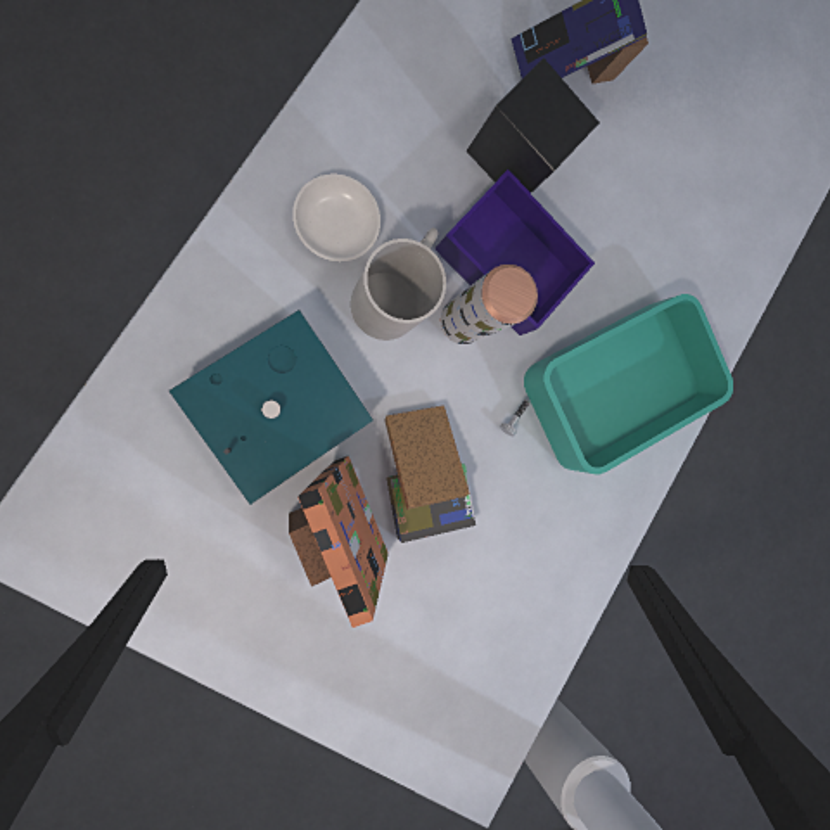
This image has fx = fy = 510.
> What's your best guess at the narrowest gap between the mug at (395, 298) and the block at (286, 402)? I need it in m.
0.051
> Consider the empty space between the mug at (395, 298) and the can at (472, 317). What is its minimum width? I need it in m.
0.025
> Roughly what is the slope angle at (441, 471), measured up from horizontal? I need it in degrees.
20
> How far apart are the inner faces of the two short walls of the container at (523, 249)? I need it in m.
0.132
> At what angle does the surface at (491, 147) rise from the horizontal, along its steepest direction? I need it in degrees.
90
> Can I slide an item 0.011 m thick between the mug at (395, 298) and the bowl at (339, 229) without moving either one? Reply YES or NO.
YES.
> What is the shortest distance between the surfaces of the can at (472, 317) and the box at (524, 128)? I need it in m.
0.127
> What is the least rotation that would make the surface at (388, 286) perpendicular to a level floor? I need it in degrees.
90
